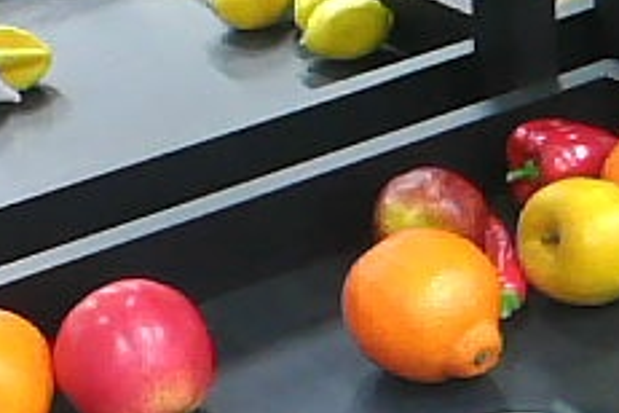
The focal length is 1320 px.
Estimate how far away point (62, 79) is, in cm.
133.0
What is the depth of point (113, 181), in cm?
98.0
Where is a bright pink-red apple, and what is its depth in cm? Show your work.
Position in the image: (132, 349)
Opposite edges: (75, 405), (197, 308)
Apparent span = √((197 − 75)² + (405 − 308)²) = 156 px
True span ≈ 9.0 cm
Depth = focal length × true span ÷ apparent span = 1320 × 9.0 ÷ 156 = 76.2 cm
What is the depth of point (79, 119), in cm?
123.5
